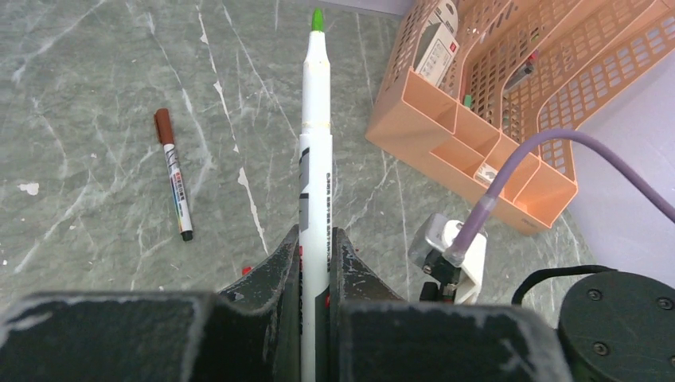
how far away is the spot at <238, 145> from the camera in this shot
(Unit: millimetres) Roughly 387 millimetres.
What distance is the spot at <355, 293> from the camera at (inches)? That's 3.0 inches.
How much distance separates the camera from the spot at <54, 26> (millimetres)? About 345 millimetres from the camera.
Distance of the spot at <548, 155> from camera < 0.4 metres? No.
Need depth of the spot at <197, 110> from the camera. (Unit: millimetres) 381 millimetres or so.
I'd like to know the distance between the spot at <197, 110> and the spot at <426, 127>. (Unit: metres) It's about 0.274 metres.
